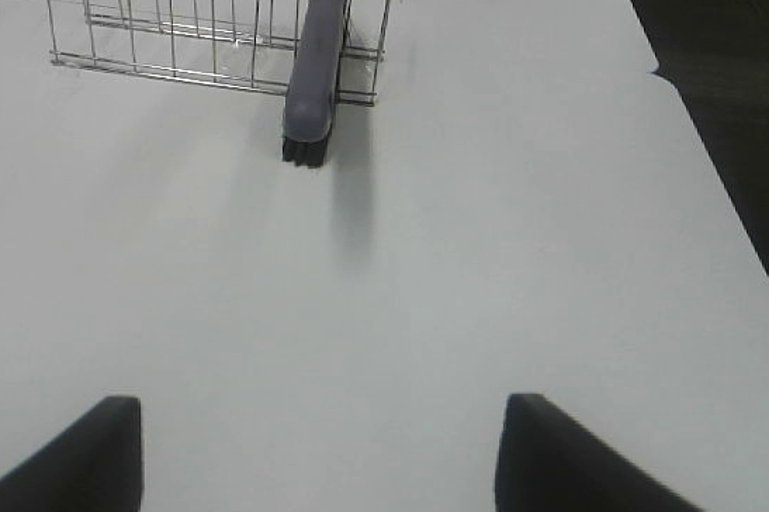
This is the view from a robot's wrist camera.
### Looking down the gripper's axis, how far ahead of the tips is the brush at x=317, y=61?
That'd be 38.5 cm.

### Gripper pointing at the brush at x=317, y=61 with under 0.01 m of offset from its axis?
No.

